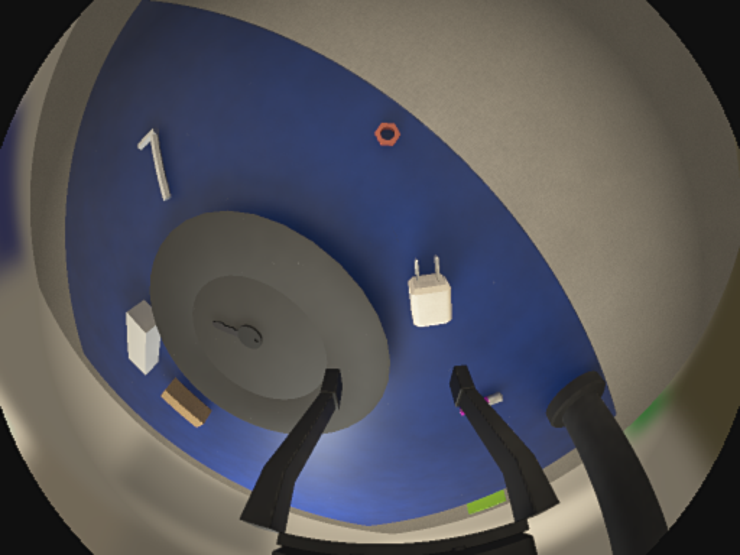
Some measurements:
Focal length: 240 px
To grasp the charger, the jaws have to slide right.
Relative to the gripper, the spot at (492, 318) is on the right.
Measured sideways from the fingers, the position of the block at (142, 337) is 261 millimeters to the left.
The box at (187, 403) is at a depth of 228 millimeters.
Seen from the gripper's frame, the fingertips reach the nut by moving 6 millimeters to the left, 139 millimeters up and 47 millimeters forward.
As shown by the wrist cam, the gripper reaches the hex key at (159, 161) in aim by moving up.
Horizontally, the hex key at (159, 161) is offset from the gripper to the left.
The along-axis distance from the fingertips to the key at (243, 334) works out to 45 millimeters.
